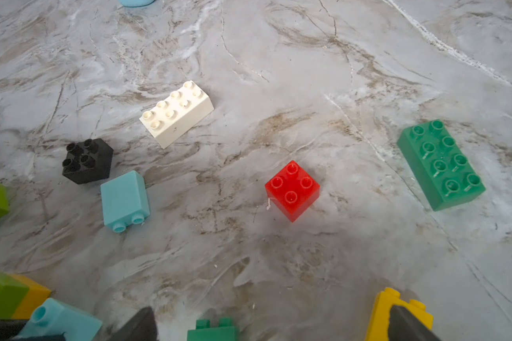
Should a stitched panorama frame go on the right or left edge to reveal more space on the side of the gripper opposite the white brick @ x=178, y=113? right
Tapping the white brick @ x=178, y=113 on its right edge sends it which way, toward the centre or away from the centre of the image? away from the centre
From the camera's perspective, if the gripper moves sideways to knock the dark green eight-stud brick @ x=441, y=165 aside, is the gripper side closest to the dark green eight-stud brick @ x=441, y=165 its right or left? right
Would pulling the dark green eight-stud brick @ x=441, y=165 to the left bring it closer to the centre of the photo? yes
